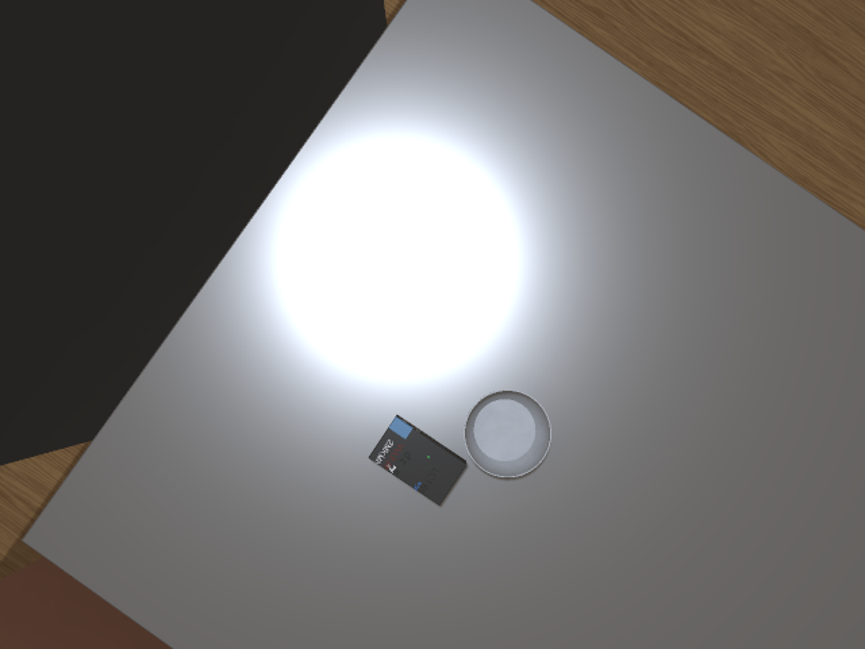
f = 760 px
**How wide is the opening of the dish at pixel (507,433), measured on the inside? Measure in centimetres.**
around 9 centimeters

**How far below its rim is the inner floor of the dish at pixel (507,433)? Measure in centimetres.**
around 3 centimeters

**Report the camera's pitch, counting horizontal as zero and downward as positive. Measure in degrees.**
around 88 degrees

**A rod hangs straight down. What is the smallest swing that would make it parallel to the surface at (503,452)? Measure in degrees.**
around 90 degrees

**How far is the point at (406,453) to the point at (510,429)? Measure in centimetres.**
around 12 centimeters

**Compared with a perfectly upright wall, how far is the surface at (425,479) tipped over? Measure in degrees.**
around 90 degrees

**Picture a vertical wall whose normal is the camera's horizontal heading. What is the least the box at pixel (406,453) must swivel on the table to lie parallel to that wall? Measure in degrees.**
around 34 degrees

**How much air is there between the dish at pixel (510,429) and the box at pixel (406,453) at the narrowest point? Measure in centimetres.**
around 1 centimeter

